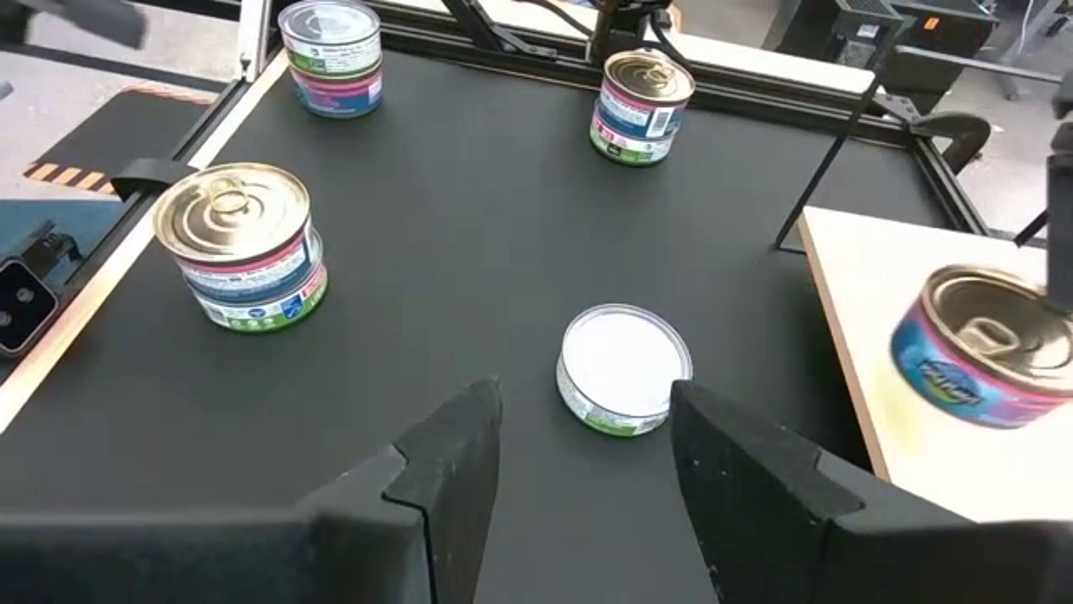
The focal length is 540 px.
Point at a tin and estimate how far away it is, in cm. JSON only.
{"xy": [624, 358], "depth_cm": 35.2}
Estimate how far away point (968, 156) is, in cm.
64.6
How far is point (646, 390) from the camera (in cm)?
34.0
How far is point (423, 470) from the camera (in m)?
0.067
